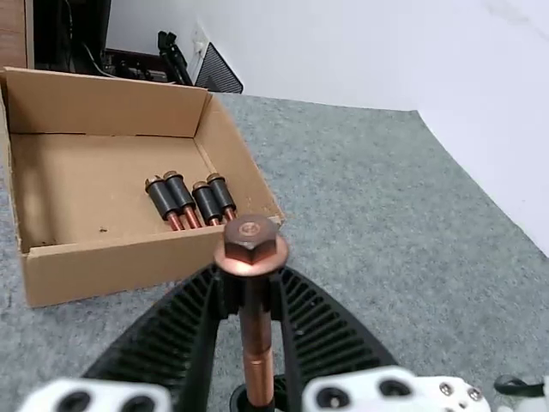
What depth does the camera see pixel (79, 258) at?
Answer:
around 26.0 cm
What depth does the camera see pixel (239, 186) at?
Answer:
around 39.7 cm
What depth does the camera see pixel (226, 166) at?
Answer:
around 41.7 cm
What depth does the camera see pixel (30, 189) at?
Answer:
around 36.4 cm
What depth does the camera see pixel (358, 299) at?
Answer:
around 38.8 cm
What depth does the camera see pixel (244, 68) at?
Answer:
around 115.8 cm
